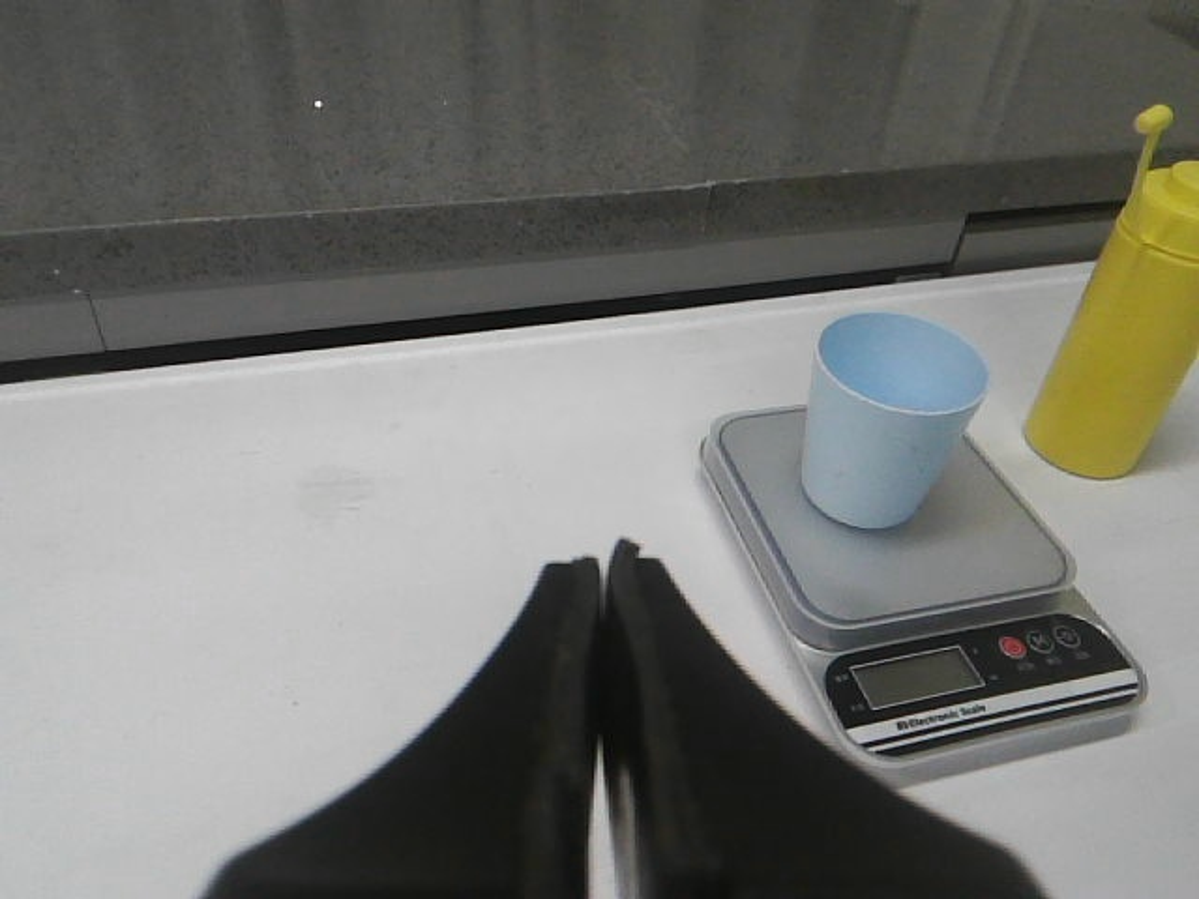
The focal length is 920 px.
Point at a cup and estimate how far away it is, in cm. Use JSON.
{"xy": [896, 379], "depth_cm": 43.7}
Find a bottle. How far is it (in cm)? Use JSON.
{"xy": [1130, 345], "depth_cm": 47.6}
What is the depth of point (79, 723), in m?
0.376
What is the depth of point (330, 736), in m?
0.378
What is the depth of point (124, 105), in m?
0.617
